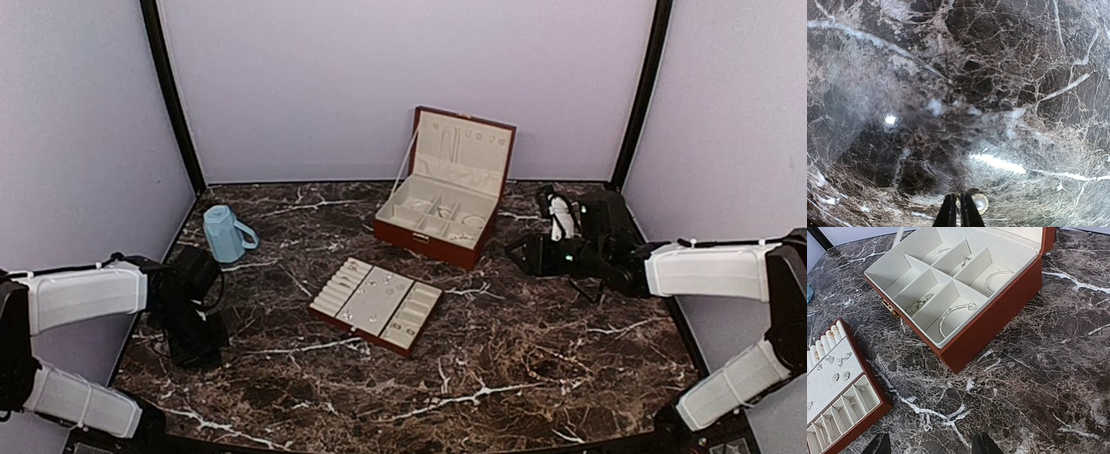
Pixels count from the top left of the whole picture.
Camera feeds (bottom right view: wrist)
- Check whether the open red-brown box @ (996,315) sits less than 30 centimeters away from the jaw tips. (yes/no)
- yes
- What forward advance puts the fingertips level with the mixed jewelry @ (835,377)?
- 17.2 centimeters
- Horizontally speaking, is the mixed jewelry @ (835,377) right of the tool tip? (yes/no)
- no
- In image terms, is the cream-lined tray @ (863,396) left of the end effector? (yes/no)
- yes
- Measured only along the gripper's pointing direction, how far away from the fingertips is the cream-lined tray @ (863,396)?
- 14.4 centimeters
